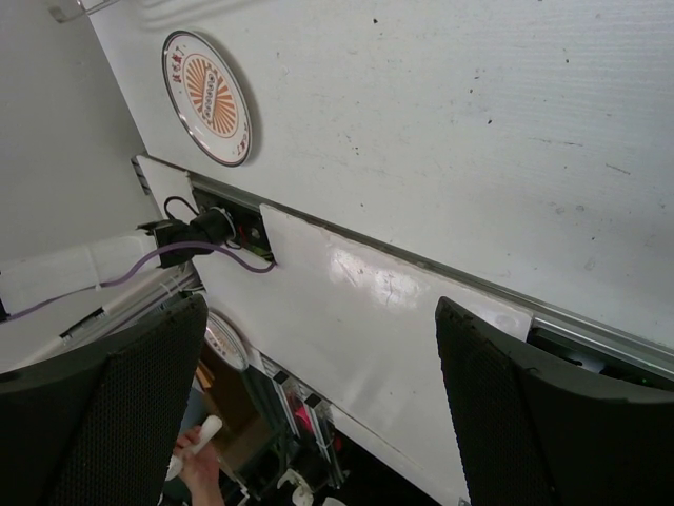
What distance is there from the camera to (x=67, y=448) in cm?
7.4

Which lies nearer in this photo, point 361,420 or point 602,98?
point 602,98

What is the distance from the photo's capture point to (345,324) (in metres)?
0.660

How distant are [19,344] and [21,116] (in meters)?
0.442

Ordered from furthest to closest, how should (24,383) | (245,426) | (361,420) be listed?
(245,426) > (361,420) > (24,383)

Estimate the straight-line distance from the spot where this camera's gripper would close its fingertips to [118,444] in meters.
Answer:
0.076

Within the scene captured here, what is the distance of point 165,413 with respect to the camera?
0.115 meters

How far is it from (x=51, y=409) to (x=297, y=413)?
105.0cm

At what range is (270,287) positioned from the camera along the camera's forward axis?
77.9 centimetres

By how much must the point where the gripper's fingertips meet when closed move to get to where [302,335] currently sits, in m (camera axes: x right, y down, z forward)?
(-0.061, 0.133, 0.657)

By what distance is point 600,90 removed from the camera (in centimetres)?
26.6

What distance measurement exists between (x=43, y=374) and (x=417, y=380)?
22.89 inches

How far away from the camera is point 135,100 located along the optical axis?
0.730 meters

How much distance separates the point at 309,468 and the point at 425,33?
3.577 ft

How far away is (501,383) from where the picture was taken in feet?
0.293

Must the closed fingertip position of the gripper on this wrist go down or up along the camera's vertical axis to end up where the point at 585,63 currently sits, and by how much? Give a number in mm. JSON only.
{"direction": "up", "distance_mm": 143}

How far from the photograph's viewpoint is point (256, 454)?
3849 mm

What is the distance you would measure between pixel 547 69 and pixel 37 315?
96.5 cm

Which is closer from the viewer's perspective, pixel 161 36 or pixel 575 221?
pixel 575 221

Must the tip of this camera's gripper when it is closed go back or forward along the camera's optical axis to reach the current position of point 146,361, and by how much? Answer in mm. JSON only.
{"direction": "back", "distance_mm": 46}

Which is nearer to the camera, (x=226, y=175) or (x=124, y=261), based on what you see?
(x=124, y=261)

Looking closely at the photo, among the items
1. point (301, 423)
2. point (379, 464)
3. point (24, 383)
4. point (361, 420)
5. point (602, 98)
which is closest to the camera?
point (24, 383)

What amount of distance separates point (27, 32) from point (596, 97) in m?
0.851

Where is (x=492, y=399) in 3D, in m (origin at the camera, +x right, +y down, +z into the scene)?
(0.036, 0.032, 0.094)

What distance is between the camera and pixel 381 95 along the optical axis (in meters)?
0.381

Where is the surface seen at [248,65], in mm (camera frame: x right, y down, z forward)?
(-105, -226, 480)

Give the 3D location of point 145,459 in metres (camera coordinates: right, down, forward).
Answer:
(-0.049, 0.051, 0.104)
